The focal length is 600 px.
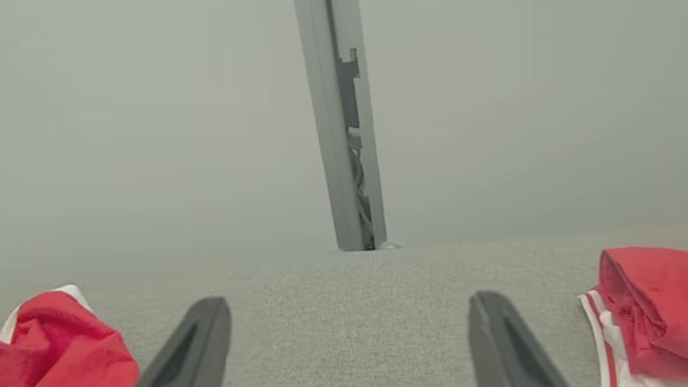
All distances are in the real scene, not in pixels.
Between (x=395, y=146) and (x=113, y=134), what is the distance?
1.247 feet

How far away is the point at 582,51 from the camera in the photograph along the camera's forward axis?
696 mm

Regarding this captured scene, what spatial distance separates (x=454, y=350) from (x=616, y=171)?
492 millimetres

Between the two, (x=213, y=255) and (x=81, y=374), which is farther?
(x=213, y=255)

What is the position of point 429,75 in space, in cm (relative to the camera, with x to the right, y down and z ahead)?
(10.4, -14.2, 73.4)

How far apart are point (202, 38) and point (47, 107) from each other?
245mm

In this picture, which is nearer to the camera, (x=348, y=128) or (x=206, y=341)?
(x=206, y=341)

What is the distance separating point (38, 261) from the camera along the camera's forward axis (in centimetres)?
90.2

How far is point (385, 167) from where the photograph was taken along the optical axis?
2.587ft

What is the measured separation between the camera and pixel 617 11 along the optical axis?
26.56 inches

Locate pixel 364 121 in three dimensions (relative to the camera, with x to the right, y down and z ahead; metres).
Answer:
(0.026, -0.090, 0.770)

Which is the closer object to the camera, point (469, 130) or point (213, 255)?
point (469, 130)

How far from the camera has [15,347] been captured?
0.32 m

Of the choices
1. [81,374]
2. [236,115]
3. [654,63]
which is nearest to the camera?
[81,374]

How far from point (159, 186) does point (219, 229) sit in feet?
0.33

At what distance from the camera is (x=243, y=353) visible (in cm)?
37.1

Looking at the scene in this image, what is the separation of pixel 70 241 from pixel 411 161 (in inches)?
20.28

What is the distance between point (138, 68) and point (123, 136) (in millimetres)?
97

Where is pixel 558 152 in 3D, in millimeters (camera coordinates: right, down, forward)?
(264, -49, 744)

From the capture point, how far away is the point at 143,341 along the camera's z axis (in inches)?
15.75

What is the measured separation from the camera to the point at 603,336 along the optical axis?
0.34 m

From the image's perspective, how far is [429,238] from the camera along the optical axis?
0.81 m

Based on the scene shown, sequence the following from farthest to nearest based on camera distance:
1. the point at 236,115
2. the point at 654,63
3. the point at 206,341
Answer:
1. the point at 236,115
2. the point at 654,63
3. the point at 206,341
